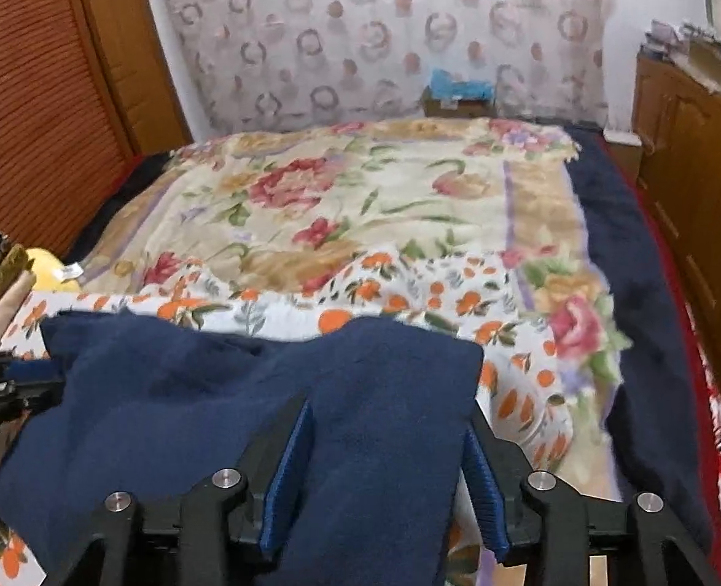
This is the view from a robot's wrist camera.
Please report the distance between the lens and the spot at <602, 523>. 0.2ft.
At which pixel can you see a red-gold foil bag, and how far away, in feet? I can't find the red-gold foil bag in this picture.
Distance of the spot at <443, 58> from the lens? 5.0ft.
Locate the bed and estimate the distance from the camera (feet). <626, 247>, 1.9ft
